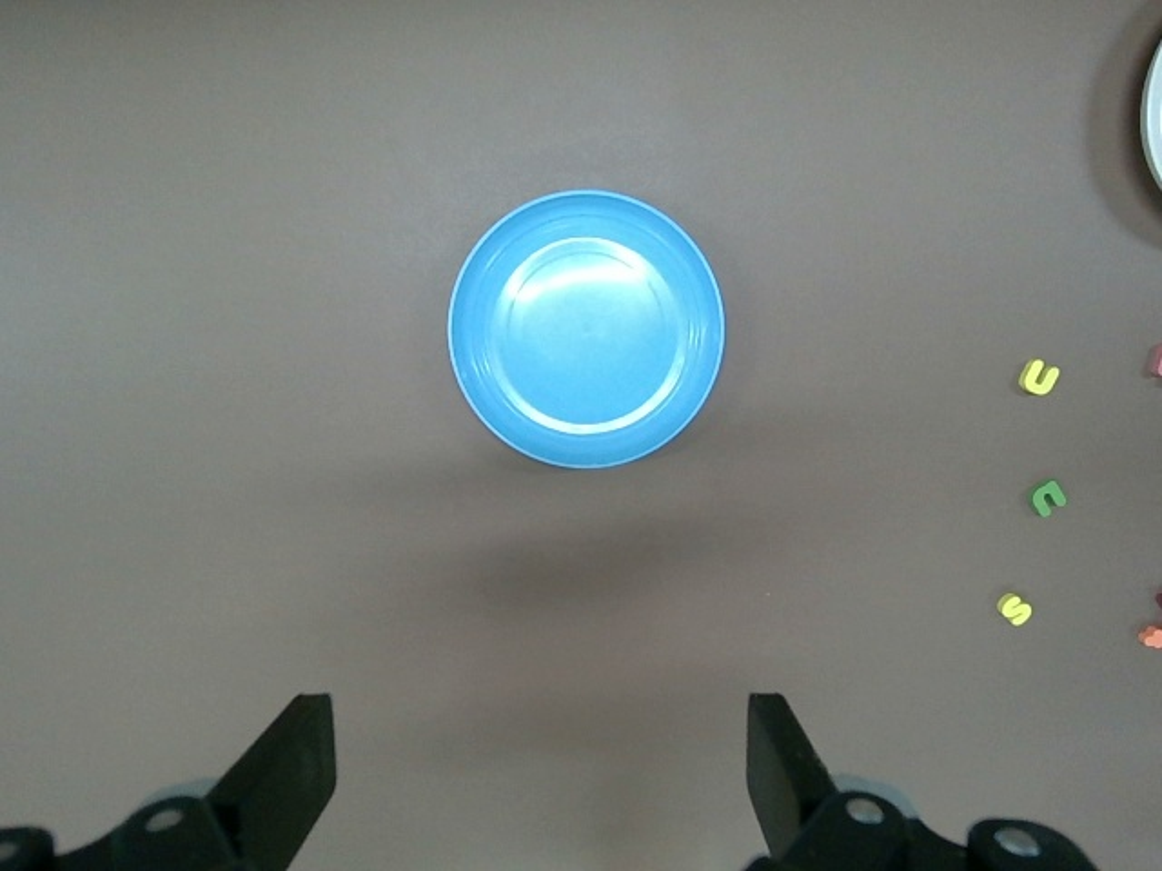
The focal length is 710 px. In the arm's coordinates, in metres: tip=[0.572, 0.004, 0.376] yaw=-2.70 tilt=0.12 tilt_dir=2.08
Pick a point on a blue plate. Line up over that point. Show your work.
Blue plate: pixel (589, 329)
Spot straight below the gripper: (568, 422)
Offset right in the picture ≈ 0.017 m
Offset up in the picture ≈ 0.069 m
Picture right, in the arm's axes = (cos(yaw), sin(yaw)) = (cos(-2.70), sin(-2.70)) = (-0.904, -0.427)
Picture up, in the arm's axes = (-sin(yaw), cos(yaw)) = (0.427, -0.904)
Move = offset right × picture right + offset up × picture up = 0.017 × (-0.904, -0.427) + 0.069 × (0.427, -0.904) = (0.014, -0.070) m
Goal = tip + move = (0.572, 0.004) + (0.014, -0.070) = (0.586, -0.066) m
Length of the move = √(0.014² + (-0.070)²) = 0.071 m
Lined up to begin with (within 0.02 m)? 0.071 ≥ 0.02, so no
